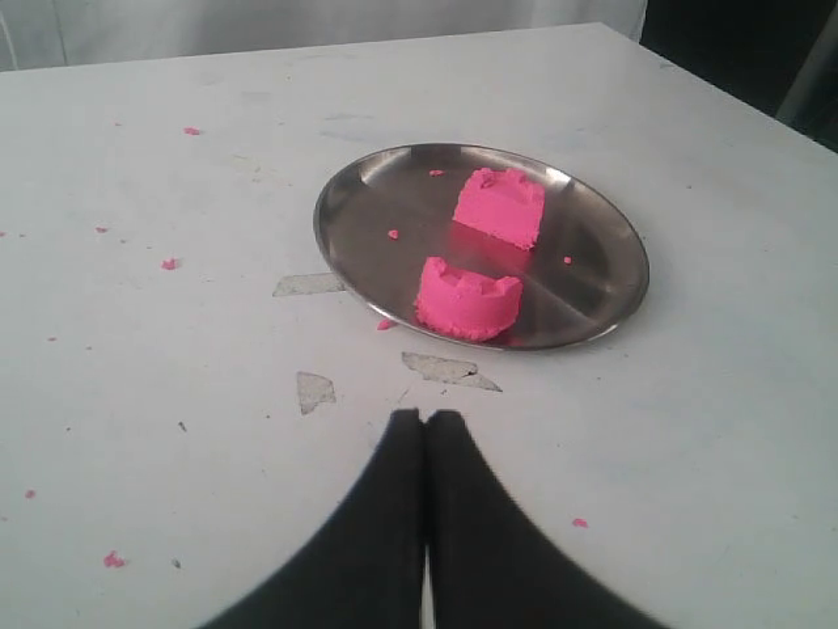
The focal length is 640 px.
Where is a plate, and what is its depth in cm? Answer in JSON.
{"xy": [583, 275], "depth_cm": 49.2}
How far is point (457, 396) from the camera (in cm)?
39.1
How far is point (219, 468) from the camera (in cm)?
33.2
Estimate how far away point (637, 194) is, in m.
0.604
